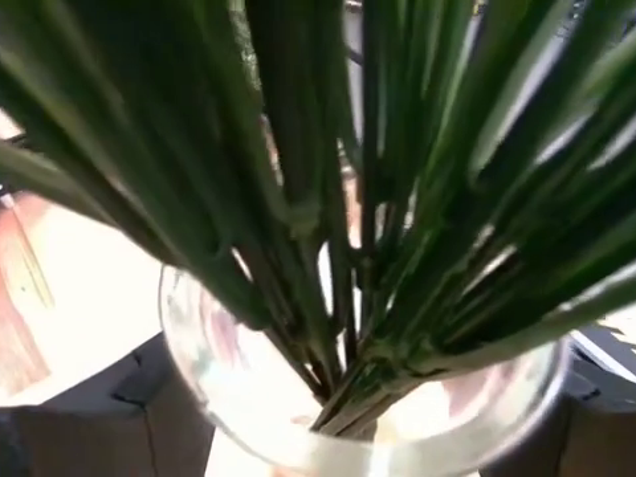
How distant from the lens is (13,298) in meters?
0.371

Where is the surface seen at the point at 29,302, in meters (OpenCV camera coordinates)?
(-0.258, 0.058, 0.369)

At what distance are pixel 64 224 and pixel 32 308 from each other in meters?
0.100

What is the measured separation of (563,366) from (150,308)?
0.357 metres

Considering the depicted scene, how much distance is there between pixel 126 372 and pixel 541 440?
0.213ft

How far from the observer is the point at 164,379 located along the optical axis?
65 millimetres

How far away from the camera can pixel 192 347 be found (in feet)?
0.251

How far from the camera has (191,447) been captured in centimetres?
7.5

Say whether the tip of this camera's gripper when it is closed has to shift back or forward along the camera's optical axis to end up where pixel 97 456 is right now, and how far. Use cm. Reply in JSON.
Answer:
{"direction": "back", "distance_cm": 6.4}

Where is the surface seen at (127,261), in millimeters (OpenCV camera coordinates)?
(-183, 22, 403)

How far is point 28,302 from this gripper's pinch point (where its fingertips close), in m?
0.372

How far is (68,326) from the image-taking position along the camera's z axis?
1.171 feet

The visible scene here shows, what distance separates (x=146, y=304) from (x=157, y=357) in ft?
1.083

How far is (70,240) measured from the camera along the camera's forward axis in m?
0.416

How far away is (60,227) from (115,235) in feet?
0.201

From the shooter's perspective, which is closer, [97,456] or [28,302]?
[97,456]

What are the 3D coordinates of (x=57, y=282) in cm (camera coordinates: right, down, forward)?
(-24.1, 4.1, 38.4)

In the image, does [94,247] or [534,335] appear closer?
[534,335]

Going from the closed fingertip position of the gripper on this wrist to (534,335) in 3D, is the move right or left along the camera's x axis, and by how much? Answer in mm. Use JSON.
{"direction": "right", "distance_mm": 25}

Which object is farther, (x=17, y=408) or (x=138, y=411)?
(x=138, y=411)

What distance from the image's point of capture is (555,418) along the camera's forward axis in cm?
6.4

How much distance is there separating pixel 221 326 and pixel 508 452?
5.9 centimetres

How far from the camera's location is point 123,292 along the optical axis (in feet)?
1.249

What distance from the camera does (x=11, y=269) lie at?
0.390 meters

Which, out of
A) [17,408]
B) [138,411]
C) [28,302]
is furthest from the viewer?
[28,302]

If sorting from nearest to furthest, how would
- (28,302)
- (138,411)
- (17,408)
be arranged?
(17,408), (138,411), (28,302)

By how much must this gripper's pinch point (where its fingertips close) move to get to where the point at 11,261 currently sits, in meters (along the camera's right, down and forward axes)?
(-0.301, 0.004, 0.286)
